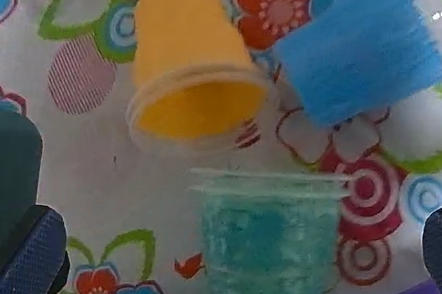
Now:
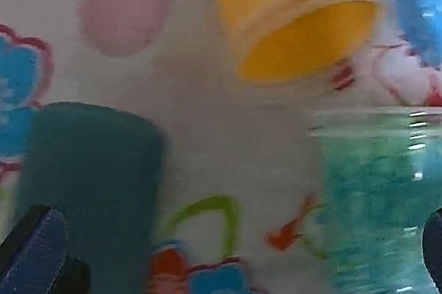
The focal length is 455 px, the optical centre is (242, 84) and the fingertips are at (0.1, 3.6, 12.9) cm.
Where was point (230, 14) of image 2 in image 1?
[136, 86]
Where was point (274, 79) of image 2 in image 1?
[180, 138]
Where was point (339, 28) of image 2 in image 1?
[225, 99]
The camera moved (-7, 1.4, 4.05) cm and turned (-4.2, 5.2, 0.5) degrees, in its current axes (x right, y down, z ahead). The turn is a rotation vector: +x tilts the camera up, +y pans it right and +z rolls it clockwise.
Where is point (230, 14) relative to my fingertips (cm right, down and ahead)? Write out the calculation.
Same point in image 1: (136, 86)
Lens distortion: small
Without the rotation = (136, 86) rotated by (4.2, -5.2, -0.5) degrees = (91, 53)
Shift in x = 91 − 230 = -139 px
Pixels from centre = 91 − 242 = -151 px
Depth = (focal length × move right − pixels from centre × move ahead) ÷ shift = (455 × (-7) − (-151) × 4.05) ÷ (-139) = (-3185 − (-611.55)) ÷ (-139) = -2573.45 ÷ (-139) = 18.5 cm
Right of the camera = (x − centre x) × depth ÷ focal length = (230 − 242) × 18.5 ÷ 455 = -0.5 cm
Down from the camera = (y − centre y) × depth ÷ focal length = (14 − 84) × 18.5 ÷ 455 = -2.8 cm
From the fingertips = (right, down, depth) − fingertips = (-0.5, -2.8, 18.5) − (0.1, 3.6, 12.9) = (-0.6, -6.4, 5.6) cm
Between the fingers? no
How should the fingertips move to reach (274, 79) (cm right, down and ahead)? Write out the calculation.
Same point in image 1: (180, 138)
Lens distortion: small
Without the rotation = (180, 138) rotated by (4.2, -5.2, -0.5) degrees = (138, 106)
Shift in x = 138 − 274 = -136 px
Pixels from centre = 138 − 242 = -104 px
Depth = (focal length × move right − pixels from centre × move ahead) ÷ shift = (455 × (-7) − (-104) × 4.05) ÷ (-136) = (-3185 − (-421.2)) ÷ (-136) = -2763.8 ÷ (-136) = 20.3 cm
Right of the camera = (x − centre x) × depth ÷ focal length = (274 − 242) × 20.3 ÷ 455 = 1.4 cm
Down from the camera = (y − centre y) × depth ÷ focal length = (79 − 84) × 20.3 ÷ 455 = -0.2 cm
From the fingertips = (right, down, depth) − fingertips = (1.4, -0.2, 20.3) − (0.1, 3.6, 12.9) = (1.3, -3.8, 7.4) cm
Between the fingers? no
